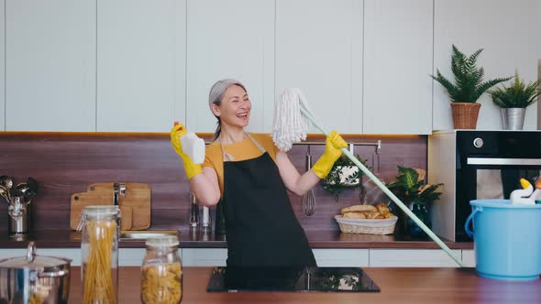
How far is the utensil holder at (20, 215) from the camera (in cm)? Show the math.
Edges: (19, 196), (18, 234)
Real size ~ 20.4 cm
Apparent size = sqrt((19 - 18)**2 + (234 - 196)**2) = 38 px
Focal length ~ 590 px
Distance from the camera = focal length * real size / apparent size = 590 * 20.4 / 38 = 316.7 cm
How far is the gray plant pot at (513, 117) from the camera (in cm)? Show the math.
Edges: (500, 110), (526, 110)
Real size ~ 13.3 cm
Apparent size = 526 - 500 = 26 px
Distance from the camera = focal length * real size / apparent size = 590 * 13.3 / 26 = 301.8 cm
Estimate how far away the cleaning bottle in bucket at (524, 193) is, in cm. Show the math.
Edges: (510, 195), (536, 195)
Real size ~ 7.5 cm
Apparent size = 536 - 510 = 26 px
Distance from the camera = focal length * real size / apparent size = 590 * 7.5 / 26 = 170.2 cm
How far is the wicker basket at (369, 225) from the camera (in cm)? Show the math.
Edges: (334, 219), (397, 219)
Real size ~ 33.2 cm
Apparent size = 397 - 334 = 63 px
Distance from the camera = focal length * real size / apparent size = 590 * 33.2 / 63 = 310.9 cm
